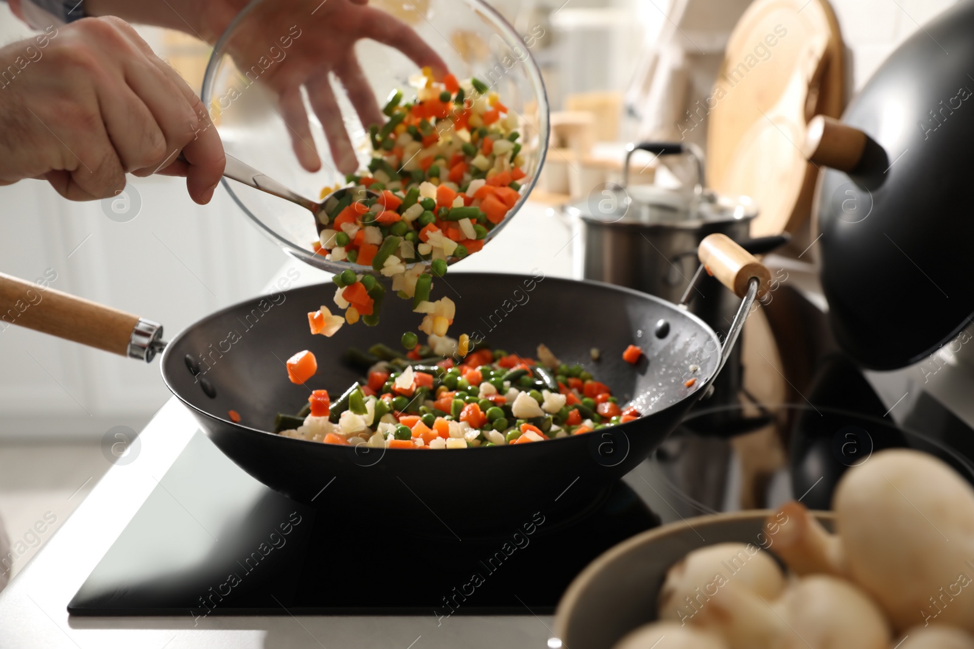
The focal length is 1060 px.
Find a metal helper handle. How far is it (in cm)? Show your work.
Pixel: (735, 279)
Endpoints: (707, 392), (725, 235)
Span in pixels = sqrt((725 - 707)^2 + (392 - 235)^2) = 158 px
Physical span ≈ 8.4 cm
Distance from the camera = focal length * physical span / span in pixels = 1060 * 8.4 / 158 = 56.4 cm
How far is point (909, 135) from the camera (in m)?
0.60
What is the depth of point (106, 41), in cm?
49.7
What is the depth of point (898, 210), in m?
0.60
